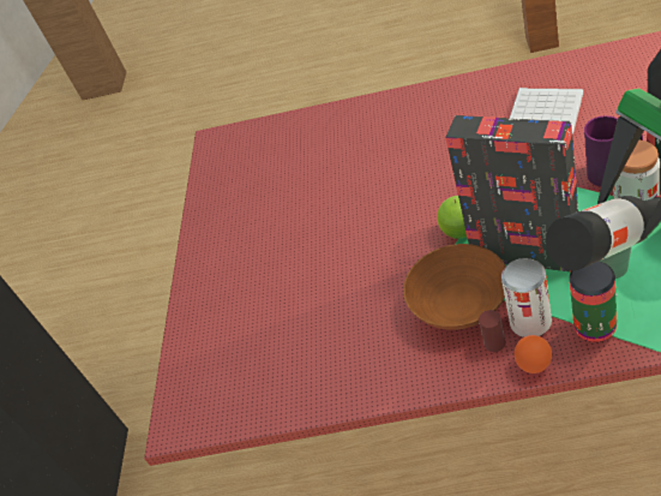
1. Q: distance between pixel (545, 282) and the ball at (533, 354)?
Options: 0.02m | 0.11m | 0.23m | 0.05m
0.11m
2. The ball at (533, 354): more than 0.9m from the lens or not?
Options: No | Yes
Yes
3. What is the distance between the camera and pixel (437, 189)?
Options: 2.90m | 1.59m
1.59m
4. I'm checking: the can at (594, 302) further than 3m from the camera?
Options: No | Yes
No
